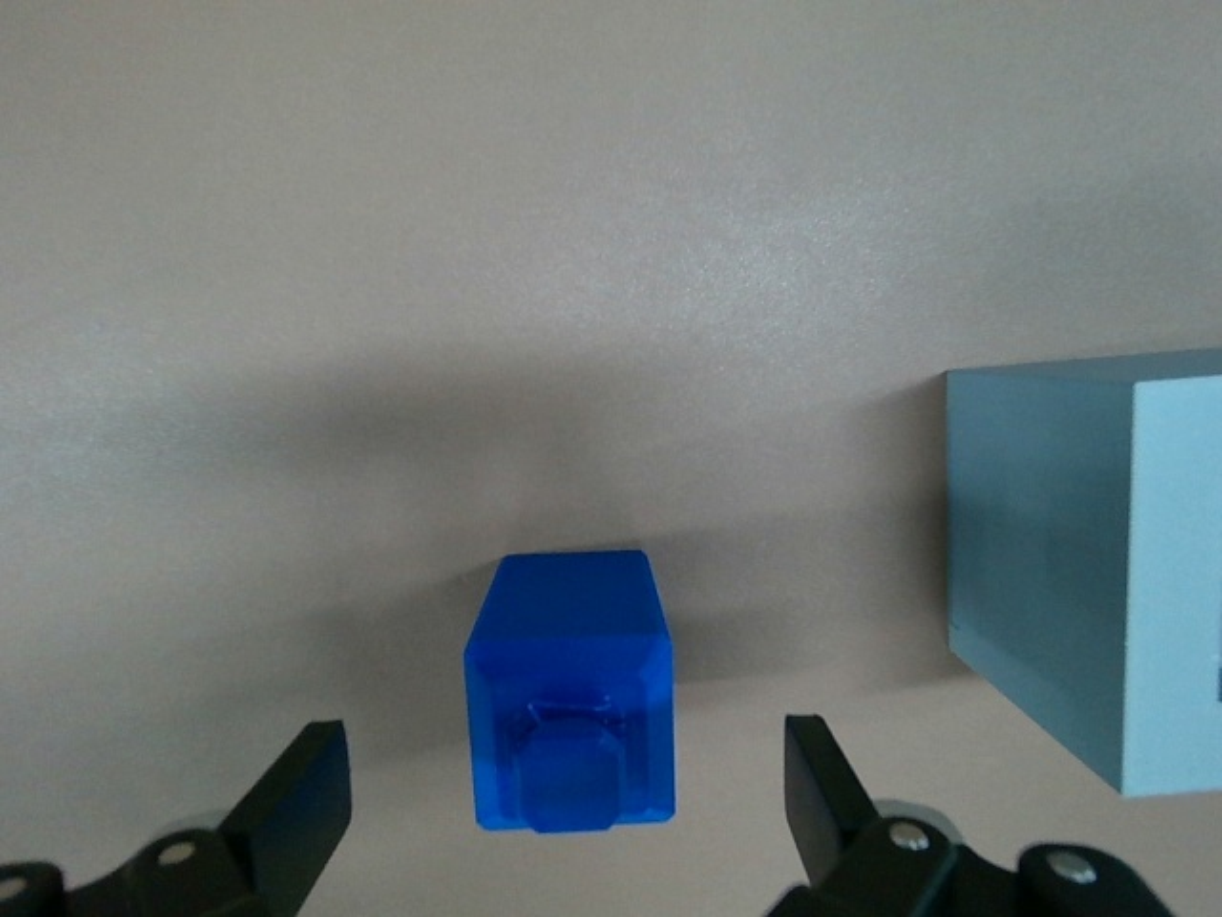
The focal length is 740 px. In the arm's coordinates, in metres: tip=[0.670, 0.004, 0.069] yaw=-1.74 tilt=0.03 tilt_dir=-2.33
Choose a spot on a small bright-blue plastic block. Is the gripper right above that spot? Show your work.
Small bright-blue plastic block: at (569, 660)
Spot straight below the gripper: (573, 712)
Gap right in the picture ≈ -0.001 m
Gap up in the picture ≈ 0.008 m
Picture right, in the arm's axes = (cos(yaw), sin(yaw)) = (cos(-1.74), sin(-1.74)) = (-0.168, -0.986)
Picture up, in the arm's axes = (-sin(yaw), cos(yaw)) = (0.986, -0.168)
Move = gap right × picture right + gap up × picture up = -0.001 × (-0.168, -0.986) + 0.008 × (0.986, -0.168) = (0.008, 0.000) m
New position = tip + move = (0.670, 0.004) + (0.008, 0.000) = (0.678, 0.004) m
Distance to move = √(0.008² + 0.000²) = 0.008 m
Lined up (within 0.02 m)? 0.008 < 0.02, so yes
